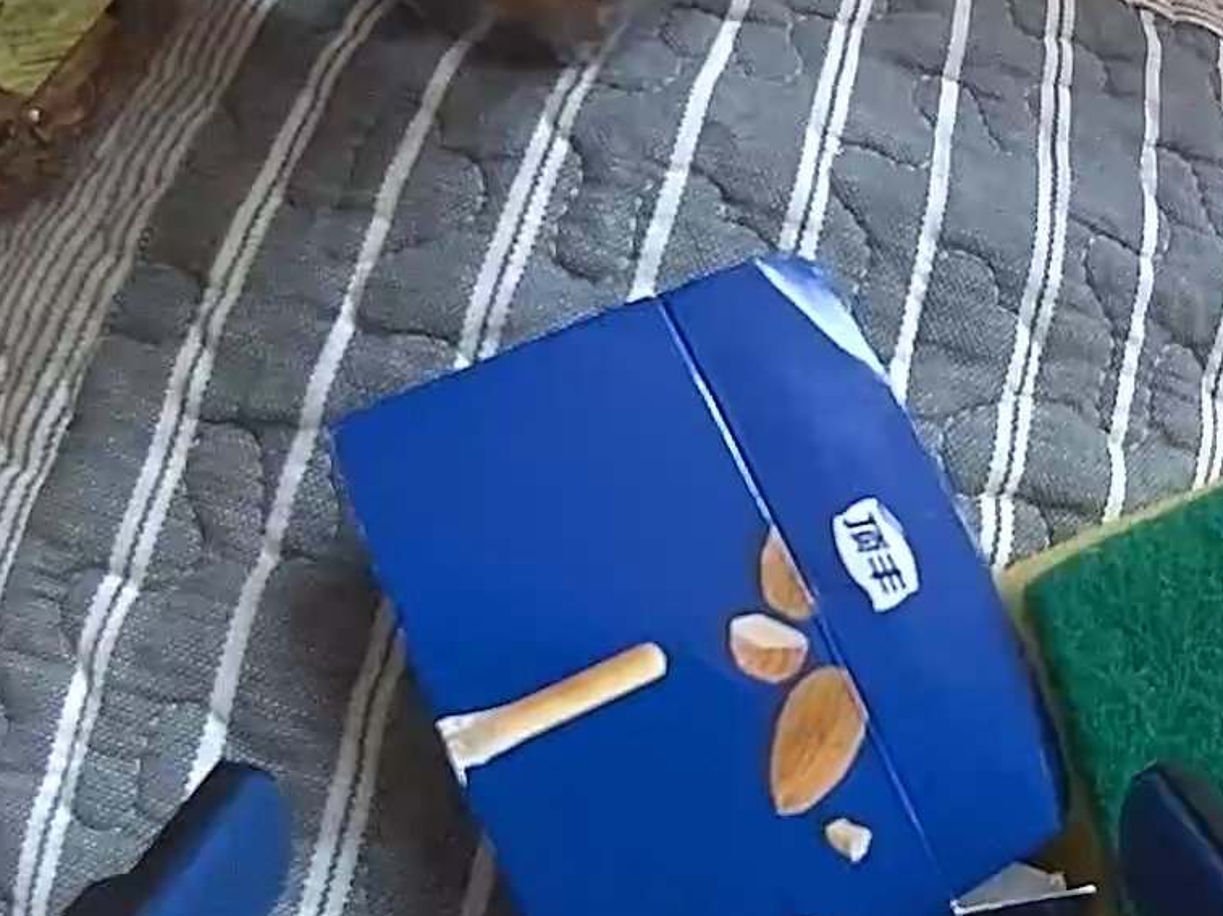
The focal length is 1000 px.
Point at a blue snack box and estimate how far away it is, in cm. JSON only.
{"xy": [721, 671], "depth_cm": 11.1}
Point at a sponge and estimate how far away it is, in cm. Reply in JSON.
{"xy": [1206, 634], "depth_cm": 12.4}
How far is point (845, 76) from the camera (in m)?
0.168
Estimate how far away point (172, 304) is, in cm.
13.8
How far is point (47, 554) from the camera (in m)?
0.125
